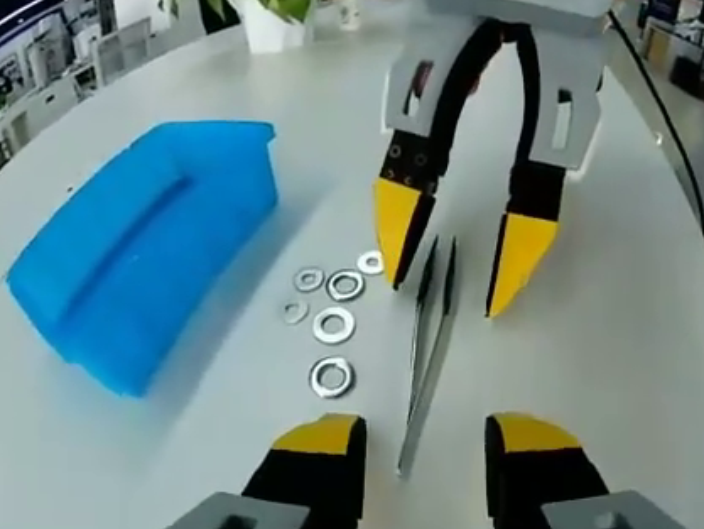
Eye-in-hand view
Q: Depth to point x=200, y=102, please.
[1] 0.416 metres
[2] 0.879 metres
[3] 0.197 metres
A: 1
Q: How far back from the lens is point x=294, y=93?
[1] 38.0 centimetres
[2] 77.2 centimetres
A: 1
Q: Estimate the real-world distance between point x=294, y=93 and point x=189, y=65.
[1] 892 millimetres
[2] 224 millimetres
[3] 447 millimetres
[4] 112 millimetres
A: 3
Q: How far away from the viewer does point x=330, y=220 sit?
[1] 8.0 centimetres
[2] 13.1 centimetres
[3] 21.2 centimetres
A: 3
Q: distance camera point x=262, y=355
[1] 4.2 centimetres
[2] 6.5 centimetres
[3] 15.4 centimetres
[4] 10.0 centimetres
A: 3
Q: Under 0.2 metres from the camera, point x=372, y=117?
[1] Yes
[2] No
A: 2
